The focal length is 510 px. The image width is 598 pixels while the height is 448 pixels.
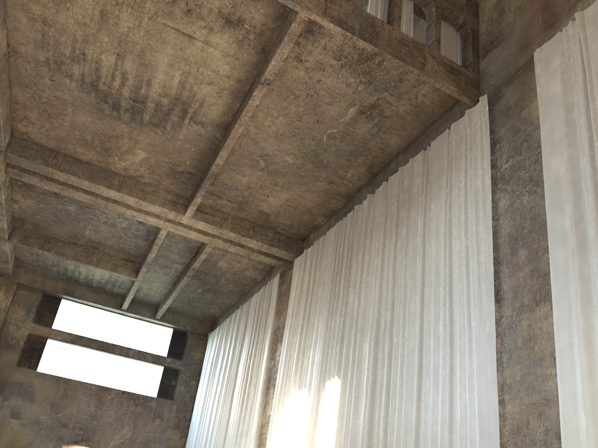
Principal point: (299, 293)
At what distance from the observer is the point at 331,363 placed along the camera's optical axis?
36.7 feet

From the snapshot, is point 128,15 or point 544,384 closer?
point 544,384

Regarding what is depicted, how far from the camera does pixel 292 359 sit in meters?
13.2

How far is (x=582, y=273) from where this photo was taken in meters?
6.03

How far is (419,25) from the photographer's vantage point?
493 inches

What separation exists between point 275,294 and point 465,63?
28.1 ft

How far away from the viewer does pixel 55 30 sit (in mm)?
9670

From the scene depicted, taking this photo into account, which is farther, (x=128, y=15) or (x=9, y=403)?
(x=9, y=403)

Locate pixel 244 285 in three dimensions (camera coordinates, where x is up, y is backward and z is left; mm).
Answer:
(290, -19095, 2010)

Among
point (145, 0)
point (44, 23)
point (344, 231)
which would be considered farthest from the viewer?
point (344, 231)

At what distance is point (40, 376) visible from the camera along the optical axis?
779 inches

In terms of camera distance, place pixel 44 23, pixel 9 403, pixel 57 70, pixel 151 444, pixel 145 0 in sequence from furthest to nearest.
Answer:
pixel 151 444, pixel 9 403, pixel 57 70, pixel 44 23, pixel 145 0

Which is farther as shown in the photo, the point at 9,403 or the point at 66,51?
the point at 9,403

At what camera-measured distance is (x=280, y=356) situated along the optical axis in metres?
14.6

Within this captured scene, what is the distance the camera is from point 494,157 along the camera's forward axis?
8416 mm

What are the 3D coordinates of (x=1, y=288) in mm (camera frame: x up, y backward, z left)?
(189, -19883, 11528)

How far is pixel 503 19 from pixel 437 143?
243 cm

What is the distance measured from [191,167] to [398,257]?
6121 mm

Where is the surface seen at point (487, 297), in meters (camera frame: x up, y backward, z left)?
(-0.06, -7.38, -2.71)

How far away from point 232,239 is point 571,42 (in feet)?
32.1

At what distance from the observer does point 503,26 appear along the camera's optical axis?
9.31 meters

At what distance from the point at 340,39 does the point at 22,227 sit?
43.0 feet

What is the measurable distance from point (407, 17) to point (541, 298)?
6207mm
